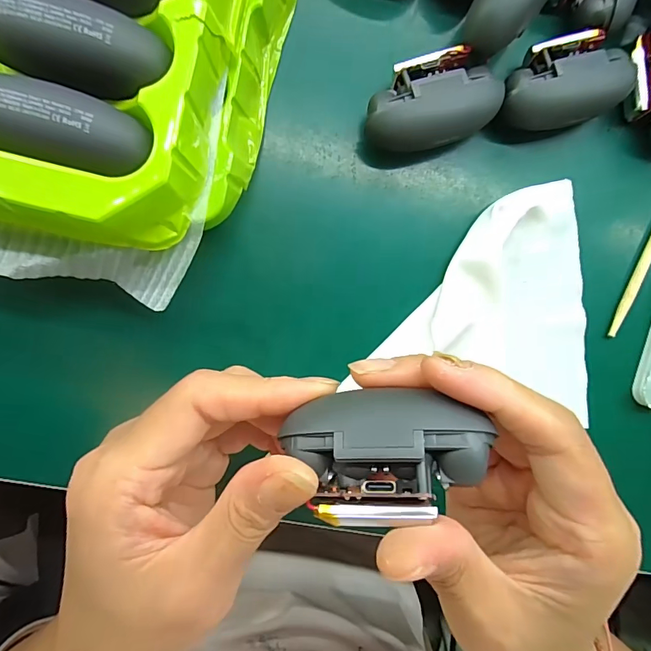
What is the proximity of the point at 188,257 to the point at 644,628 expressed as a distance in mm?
1276

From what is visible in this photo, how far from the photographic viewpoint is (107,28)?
13.8 centimetres

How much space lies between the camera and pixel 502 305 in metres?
0.214

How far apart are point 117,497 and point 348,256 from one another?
144mm

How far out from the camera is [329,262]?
8.42 inches

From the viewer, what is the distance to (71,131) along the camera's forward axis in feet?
0.449

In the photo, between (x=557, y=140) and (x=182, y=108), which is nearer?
(x=182, y=108)

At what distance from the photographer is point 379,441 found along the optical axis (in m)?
0.122

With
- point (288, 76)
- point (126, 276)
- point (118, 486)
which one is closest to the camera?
point (118, 486)

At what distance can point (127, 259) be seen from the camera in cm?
18.0

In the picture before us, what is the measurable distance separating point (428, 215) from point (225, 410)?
14.3 cm

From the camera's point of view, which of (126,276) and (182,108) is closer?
(182,108)

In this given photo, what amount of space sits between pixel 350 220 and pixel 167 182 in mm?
94

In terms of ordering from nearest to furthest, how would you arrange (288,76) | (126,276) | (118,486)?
(118,486)
(126,276)
(288,76)

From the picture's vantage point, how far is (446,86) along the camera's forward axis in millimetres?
187

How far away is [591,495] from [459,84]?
0.170 metres

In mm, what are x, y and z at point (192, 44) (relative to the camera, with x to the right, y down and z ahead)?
(-46, -97, 145)

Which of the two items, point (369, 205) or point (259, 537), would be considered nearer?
point (259, 537)

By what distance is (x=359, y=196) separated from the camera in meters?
0.211

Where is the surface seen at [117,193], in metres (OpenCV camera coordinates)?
(-0.070, -0.044, 0.143)

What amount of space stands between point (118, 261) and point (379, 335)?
0.411ft

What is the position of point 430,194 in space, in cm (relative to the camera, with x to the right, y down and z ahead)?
(5.3, -6.7, 21.5)

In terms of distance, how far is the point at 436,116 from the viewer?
0.621 ft
